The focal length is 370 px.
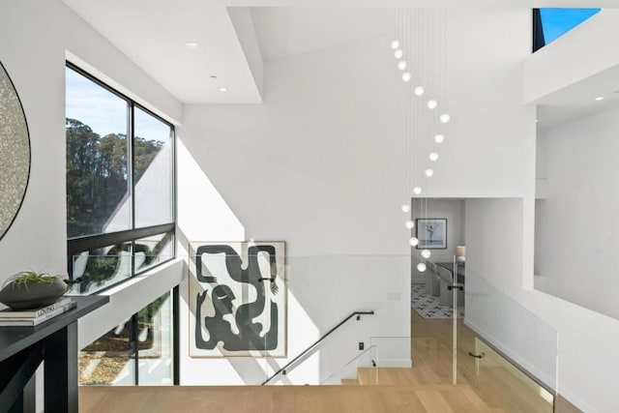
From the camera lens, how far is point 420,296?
11.4 ft

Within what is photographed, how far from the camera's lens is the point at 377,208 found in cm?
500

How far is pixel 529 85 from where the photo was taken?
15.8ft

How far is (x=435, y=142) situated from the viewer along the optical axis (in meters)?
4.97

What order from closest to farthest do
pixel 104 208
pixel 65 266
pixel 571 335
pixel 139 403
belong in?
pixel 139 403 < pixel 65 266 < pixel 104 208 < pixel 571 335

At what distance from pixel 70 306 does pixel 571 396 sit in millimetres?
4996

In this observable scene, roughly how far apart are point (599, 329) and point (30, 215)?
16.6ft

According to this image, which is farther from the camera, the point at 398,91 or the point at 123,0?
the point at 398,91

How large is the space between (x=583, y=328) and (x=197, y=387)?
4.11 meters

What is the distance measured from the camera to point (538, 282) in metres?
6.04

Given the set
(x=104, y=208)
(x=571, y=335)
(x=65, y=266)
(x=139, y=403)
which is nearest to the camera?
(x=139, y=403)

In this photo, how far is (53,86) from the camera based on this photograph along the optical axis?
223 cm

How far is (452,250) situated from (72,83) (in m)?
7.79

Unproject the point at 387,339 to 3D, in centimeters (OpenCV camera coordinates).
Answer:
(69, 119, 329)

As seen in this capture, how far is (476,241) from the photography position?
6.30 m

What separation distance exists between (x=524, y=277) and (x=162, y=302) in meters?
4.52

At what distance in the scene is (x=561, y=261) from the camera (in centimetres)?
570

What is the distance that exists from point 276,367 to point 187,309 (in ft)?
3.02

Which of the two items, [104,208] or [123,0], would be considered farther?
[104,208]

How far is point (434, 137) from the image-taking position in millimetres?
4961

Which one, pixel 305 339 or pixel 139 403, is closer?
pixel 139 403

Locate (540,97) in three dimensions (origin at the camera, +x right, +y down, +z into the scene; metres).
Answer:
(2.85, -1.35, 4.57)

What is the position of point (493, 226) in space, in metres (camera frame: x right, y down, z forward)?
(2.83, 0.31, 5.68)
